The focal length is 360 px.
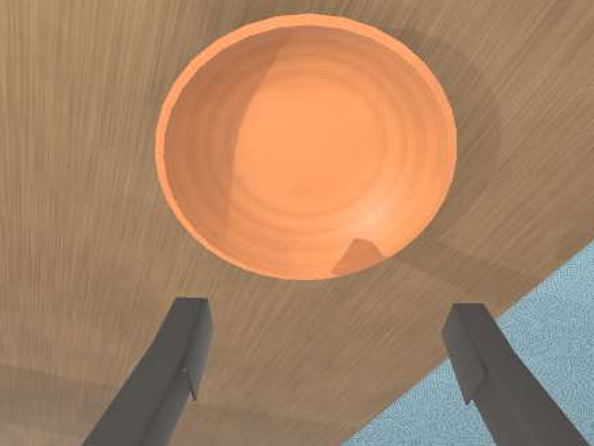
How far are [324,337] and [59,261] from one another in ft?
0.551

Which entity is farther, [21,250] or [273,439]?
[273,439]

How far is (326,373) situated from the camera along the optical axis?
0.921 feet

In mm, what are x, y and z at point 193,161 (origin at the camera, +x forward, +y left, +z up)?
(151, 42, 26)

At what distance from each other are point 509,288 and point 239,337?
0.176 metres

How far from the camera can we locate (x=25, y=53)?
0.139 meters

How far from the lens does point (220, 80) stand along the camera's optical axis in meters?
0.131

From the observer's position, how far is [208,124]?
14.5 cm

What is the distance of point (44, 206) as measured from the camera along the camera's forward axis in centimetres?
18.3

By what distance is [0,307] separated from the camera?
23.2 centimetres

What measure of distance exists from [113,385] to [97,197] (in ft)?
0.603

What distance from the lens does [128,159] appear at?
16.7 cm

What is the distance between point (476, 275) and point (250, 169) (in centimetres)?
14.7

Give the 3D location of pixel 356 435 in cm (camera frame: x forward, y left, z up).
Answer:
(183.2, -30.1, -105.8)

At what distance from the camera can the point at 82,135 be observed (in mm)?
159

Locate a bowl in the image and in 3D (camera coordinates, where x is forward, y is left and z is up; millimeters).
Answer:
[306,147], at (158, -4, 33)
